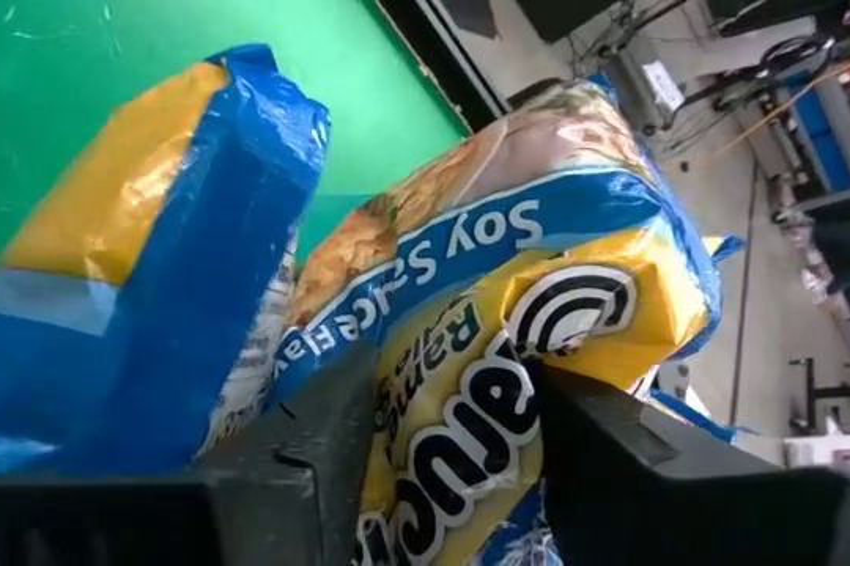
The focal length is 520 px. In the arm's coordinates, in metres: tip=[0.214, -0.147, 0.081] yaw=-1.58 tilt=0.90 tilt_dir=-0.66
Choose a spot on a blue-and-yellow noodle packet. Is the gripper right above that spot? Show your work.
Blue-and-yellow noodle packet: pixel (526, 253)
Going straight down, the gripper lands at: (456, 370)
Gap right in the image ~ -0.005 m (measured in the arm's xy plane; from this camera angle, the point appears right of the landing spot)
Gap up in the image ~ 0.018 m
Image right, in the arm's axes = (cos(yaw), sin(yaw)) = (cos(-1.58), sin(-1.58)) = (-0.009, -1.000)
Image up, in the arm's axes = (-sin(yaw), cos(yaw)) = (1.000, -0.009)
Move = gap right * image right + gap up * image up = -0.005 * (-0.009, -1.000) + 0.018 * (1.000, -0.009) = (0.018, 0.005) m
Goal = tip + move = (0.214, -0.147) + (0.018, 0.005) = (0.232, -0.142) m
Length of the move = sqrt(0.018**2 + 0.005**2) = 0.019 m
Lined up (within 0.02 m)? 0.019 < 0.02, so yes
